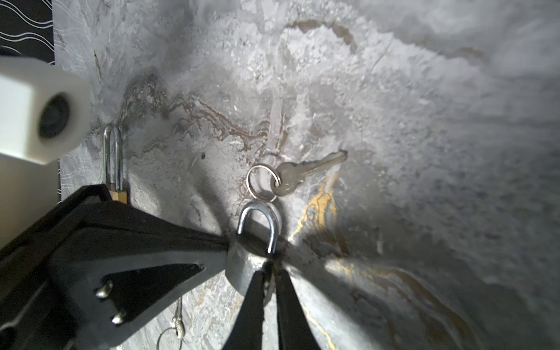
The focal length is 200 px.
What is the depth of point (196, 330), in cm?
16.4
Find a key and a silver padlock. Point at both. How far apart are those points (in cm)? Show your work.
Key: pixel (292, 173), depth ≈ 10.1 cm
Silver padlock: pixel (249, 257), depth ≈ 10.7 cm
Gap across the image ≈ 4.9 cm
Depth gap = 10.7 - 10.1 = 0.6 cm
Total distance = √(gap across the image² + depth gap²) = √(4.9² + 0.6²) = 4.9 cm
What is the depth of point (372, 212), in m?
0.081
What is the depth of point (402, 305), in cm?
7.7
